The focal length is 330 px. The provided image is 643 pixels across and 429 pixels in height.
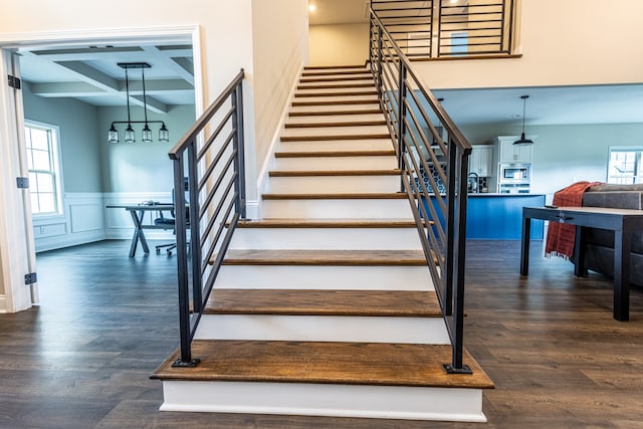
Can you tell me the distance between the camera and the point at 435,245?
1.59 metres

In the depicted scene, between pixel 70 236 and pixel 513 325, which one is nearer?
pixel 513 325

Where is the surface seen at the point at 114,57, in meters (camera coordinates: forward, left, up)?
(3.91, 2.44, 1.85)

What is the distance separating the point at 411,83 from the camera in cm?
423

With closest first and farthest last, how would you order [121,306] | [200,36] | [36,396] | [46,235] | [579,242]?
1. [36,396]
2. [200,36]
3. [121,306]
4. [579,242]
5. [46,235]

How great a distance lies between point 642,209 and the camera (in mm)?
2762

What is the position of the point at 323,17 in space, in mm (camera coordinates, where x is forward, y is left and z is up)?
(7812, -35, 4635)

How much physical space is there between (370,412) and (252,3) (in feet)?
7.99

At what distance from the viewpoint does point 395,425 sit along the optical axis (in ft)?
4.23

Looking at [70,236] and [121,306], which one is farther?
[70,236]

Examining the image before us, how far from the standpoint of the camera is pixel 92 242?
6273mm

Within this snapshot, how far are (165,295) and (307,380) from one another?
2.09m

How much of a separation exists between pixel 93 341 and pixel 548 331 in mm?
2875

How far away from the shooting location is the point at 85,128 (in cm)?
642

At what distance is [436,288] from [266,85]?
2.03 m

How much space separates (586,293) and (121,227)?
7.37m

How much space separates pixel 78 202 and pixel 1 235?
4.33m

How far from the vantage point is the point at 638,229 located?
88.6 inches

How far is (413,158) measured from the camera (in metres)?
2.06

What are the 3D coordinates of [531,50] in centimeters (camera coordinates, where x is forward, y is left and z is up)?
(394, -250, 194)

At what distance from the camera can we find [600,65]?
3.86m

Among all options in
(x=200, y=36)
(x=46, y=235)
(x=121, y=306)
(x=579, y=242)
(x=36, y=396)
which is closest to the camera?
(x=36, y=396)

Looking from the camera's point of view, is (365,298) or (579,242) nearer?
(365,298)
